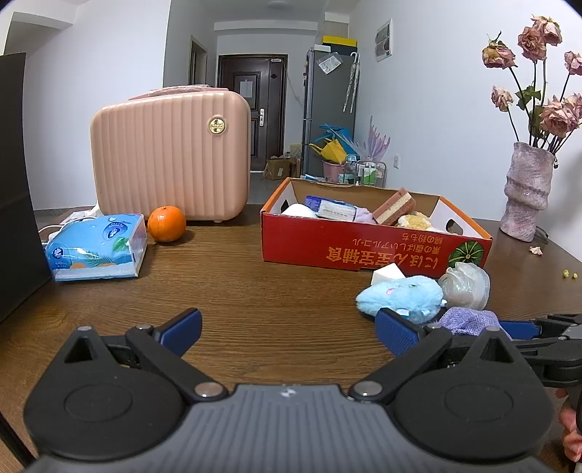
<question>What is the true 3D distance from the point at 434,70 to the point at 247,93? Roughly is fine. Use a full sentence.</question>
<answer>From the point at 434,70 to the point at 247,93 it is 12 ft.</answer>
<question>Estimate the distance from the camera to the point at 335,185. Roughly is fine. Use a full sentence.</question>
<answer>The distance between the lens and the point at 335,185 is 2 ft.</answer>
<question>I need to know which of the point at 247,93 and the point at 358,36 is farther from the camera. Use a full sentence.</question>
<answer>Ranking the point at 247,93 and the point at 358,36 by depth, the farther comes out as the point at 247,93.</answer>
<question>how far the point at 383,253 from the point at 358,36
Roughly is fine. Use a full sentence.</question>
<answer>As the crow flies, the point at 383,253 to the point at 358,36 is 10 ft.</answer>
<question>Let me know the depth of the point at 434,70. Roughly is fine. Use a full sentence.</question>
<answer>The distance between the lens and the point at 434,70 is 4 ft.</answer>
